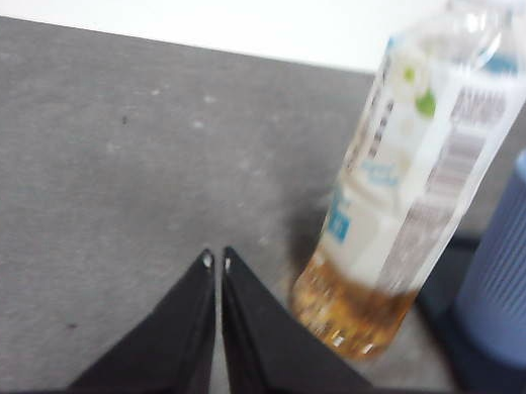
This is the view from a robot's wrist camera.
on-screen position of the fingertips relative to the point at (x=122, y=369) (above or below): above
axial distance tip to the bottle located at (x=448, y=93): 86 mm
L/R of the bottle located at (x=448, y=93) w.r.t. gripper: right
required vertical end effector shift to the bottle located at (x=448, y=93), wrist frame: 26 mm up
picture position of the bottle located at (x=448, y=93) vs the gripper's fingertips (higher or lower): higher
